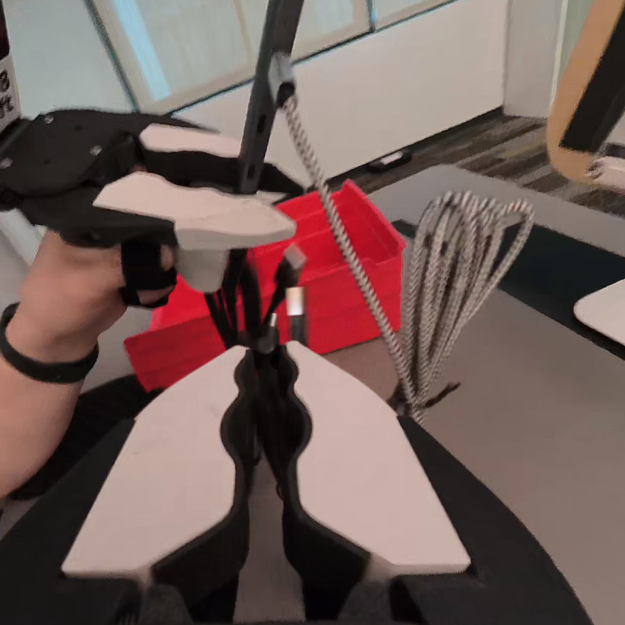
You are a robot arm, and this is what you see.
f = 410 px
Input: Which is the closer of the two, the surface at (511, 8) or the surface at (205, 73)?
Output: The surface at (205, 73)
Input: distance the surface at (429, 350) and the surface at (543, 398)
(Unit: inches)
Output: 9.3 inches
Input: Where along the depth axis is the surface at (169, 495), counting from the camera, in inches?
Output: 2.7 inches
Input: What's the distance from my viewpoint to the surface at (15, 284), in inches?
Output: 91.8 inches
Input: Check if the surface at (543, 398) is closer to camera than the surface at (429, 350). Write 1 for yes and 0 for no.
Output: 0
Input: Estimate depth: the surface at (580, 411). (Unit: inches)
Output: 12.9 inches
